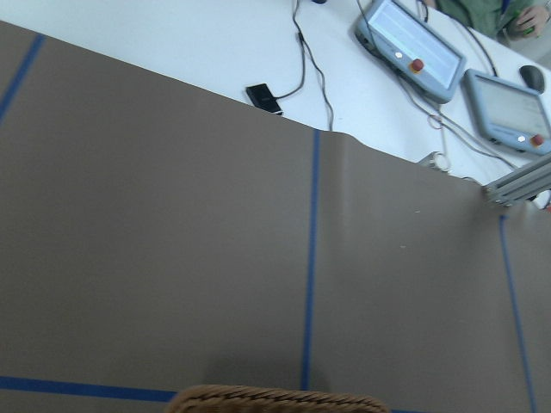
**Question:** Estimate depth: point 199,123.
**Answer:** 54.4 centimeters or so.

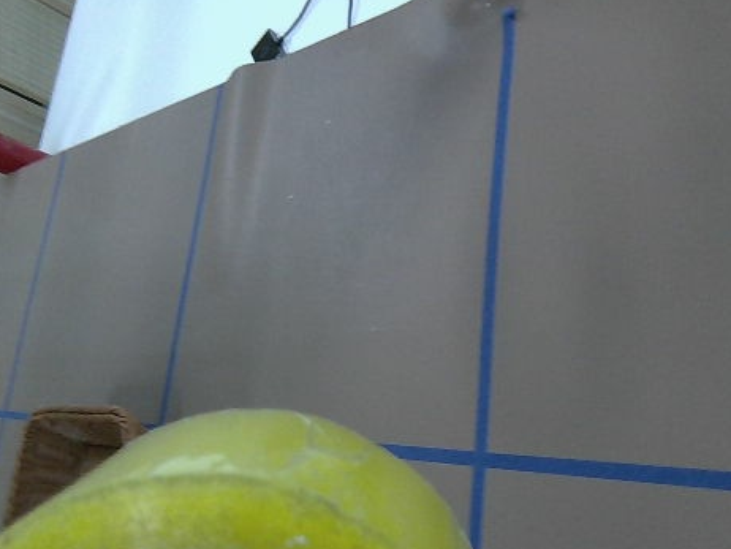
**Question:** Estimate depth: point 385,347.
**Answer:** 59.7 centimeters or so.

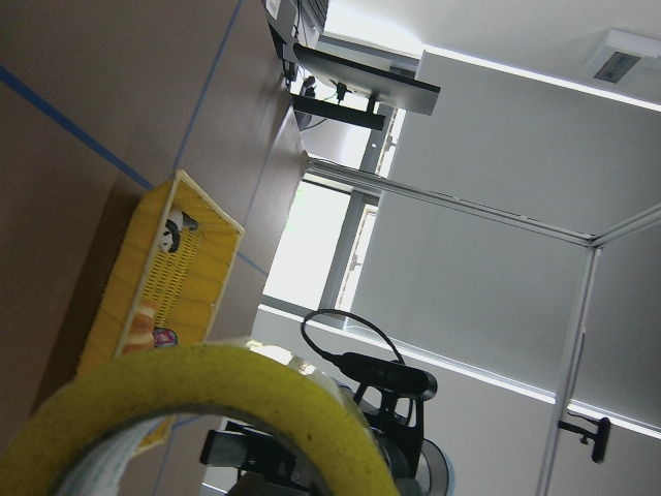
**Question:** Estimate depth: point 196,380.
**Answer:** 10.0 centimeters or so.

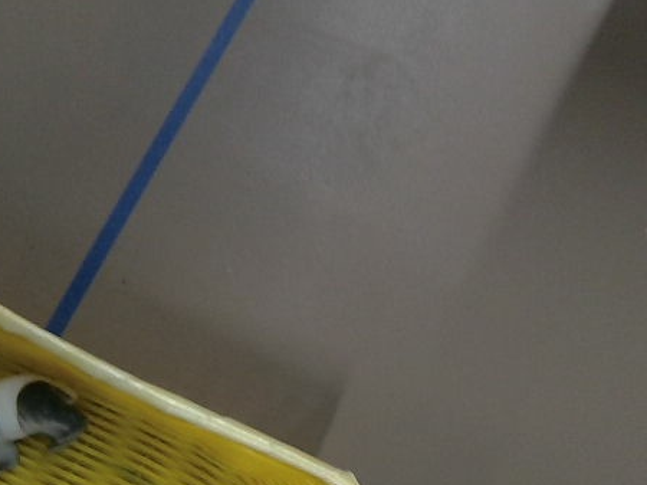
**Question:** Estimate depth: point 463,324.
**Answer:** 43.4 centimeters or so.

